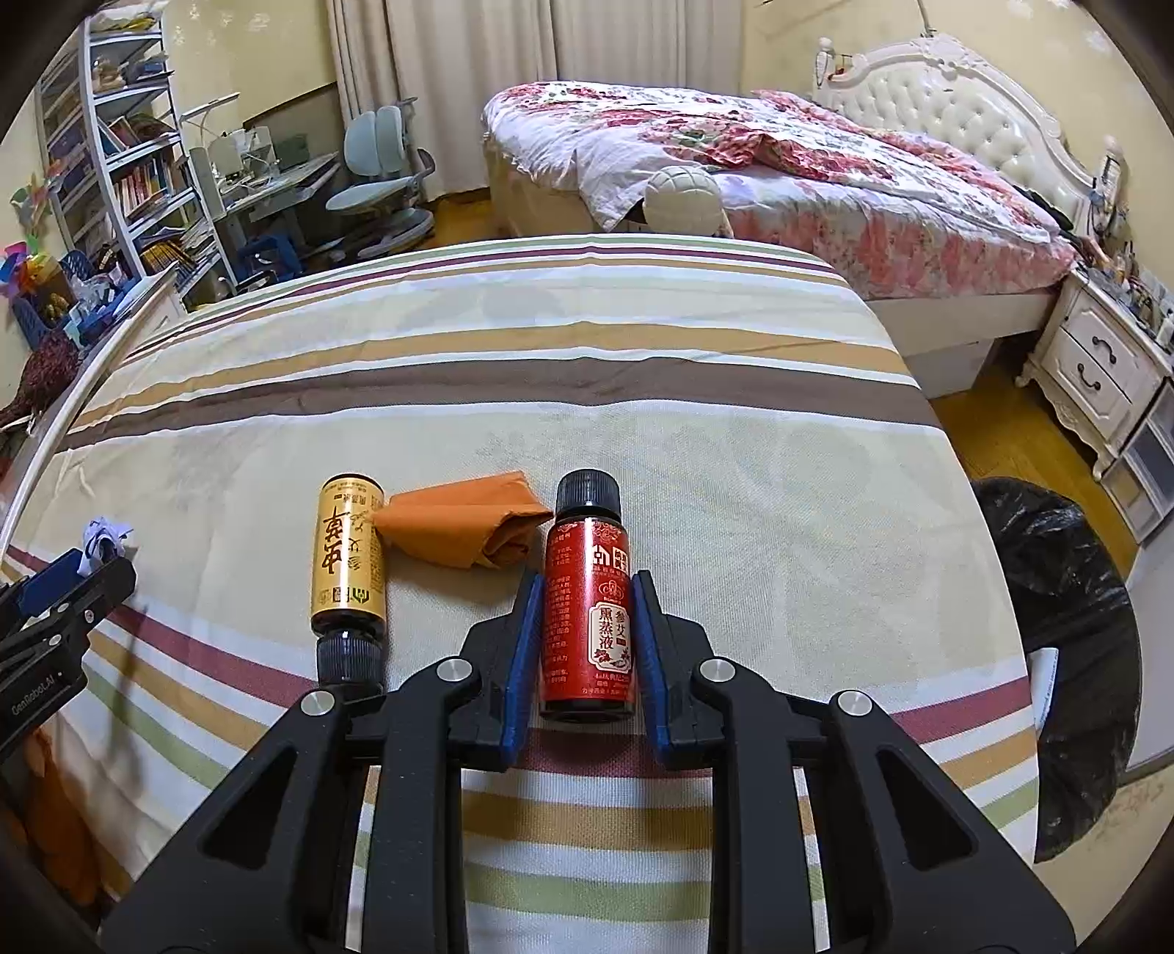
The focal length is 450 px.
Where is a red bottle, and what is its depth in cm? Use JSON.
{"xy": [587, 609], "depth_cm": 10.5}
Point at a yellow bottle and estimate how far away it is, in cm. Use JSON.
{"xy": [350, 557], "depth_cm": 11.7}
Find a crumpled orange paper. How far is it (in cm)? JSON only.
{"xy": [469, 531], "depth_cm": 12.1}
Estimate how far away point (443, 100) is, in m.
1.787
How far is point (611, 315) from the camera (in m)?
0.223
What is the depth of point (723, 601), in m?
0.126
